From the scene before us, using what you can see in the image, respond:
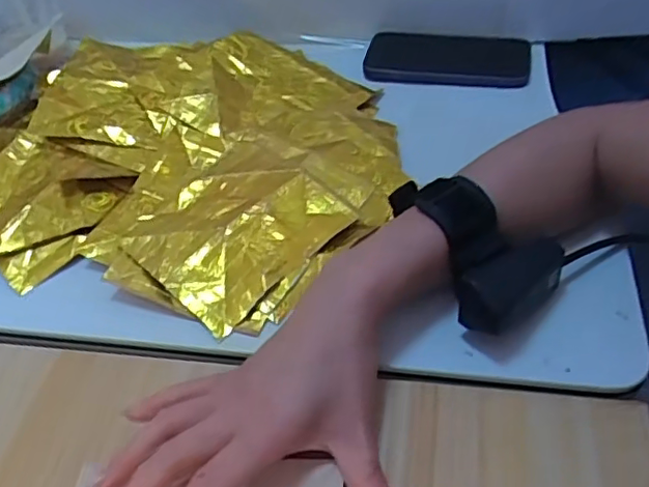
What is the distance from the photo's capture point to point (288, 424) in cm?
29.6

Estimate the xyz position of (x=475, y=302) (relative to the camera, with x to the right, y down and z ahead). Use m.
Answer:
(0.082, 0.032, 0.336)

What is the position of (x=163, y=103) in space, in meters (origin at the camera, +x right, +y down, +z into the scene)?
(-0.134, -0.116, 0.515)

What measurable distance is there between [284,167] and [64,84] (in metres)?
0.22

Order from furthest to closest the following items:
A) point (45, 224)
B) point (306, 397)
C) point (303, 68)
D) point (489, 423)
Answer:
1. point (303, 68)
2. point (45, 224)
3. point (489, 423)
4. point (306, 397)

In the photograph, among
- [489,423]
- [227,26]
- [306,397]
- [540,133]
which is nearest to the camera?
[306,397]

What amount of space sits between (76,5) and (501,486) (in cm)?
66.2

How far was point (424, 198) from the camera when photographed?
362 millimetres

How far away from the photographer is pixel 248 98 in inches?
20.78

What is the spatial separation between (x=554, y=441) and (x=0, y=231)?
1.263 feet

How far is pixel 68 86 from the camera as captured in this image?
523 millimetres

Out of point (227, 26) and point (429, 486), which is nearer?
point (429, 486)

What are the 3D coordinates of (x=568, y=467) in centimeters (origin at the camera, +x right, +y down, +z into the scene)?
(12.2, 11.2, 30.9)

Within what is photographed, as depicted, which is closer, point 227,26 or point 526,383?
point 526,383

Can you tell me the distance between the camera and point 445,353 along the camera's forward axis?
0.35 m

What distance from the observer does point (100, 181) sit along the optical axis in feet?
1.52

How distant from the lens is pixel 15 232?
44.3 cm

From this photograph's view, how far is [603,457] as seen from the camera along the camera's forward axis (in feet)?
1.02

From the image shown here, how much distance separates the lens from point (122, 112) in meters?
0.51

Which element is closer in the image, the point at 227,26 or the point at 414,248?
the point at 414,248

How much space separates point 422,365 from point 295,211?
139 millimetres

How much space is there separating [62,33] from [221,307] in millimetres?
440

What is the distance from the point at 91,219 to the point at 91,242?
0.085 ft
